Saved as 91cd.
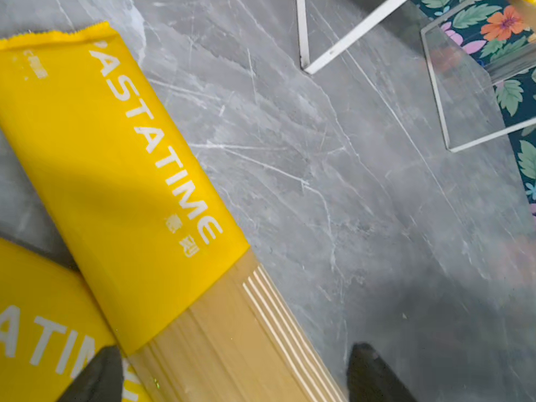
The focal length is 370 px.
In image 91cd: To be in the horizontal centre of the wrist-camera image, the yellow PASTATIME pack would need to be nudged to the right.
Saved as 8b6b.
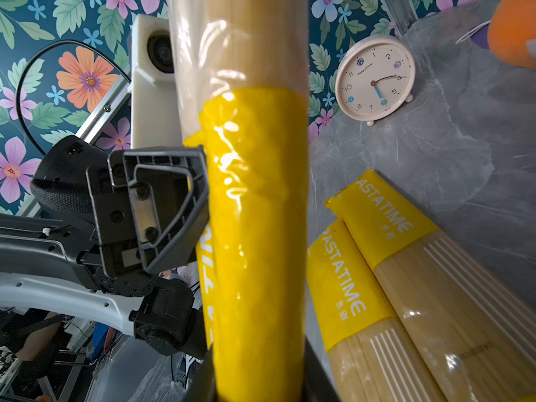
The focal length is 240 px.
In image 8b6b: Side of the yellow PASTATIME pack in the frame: right.
